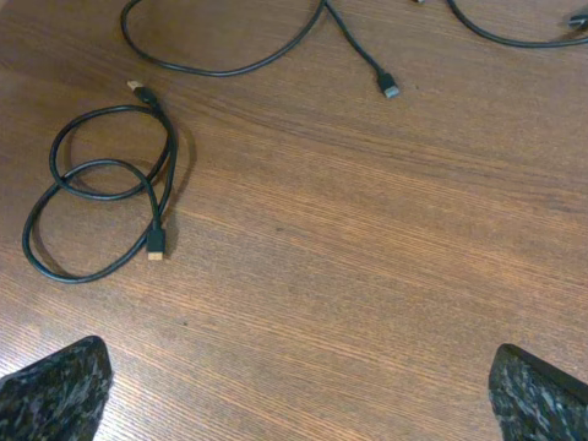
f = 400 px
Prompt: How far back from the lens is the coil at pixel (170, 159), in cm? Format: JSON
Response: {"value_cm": 38.8}

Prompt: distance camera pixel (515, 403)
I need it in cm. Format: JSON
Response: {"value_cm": 8.5}

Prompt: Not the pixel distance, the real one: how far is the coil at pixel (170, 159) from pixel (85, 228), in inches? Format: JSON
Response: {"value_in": 4.0}

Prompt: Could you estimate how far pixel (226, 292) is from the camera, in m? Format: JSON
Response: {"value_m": 0.339}

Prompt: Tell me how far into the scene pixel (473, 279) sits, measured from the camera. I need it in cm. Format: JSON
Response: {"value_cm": 32.1}

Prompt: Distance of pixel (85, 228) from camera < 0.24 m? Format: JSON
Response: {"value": false}

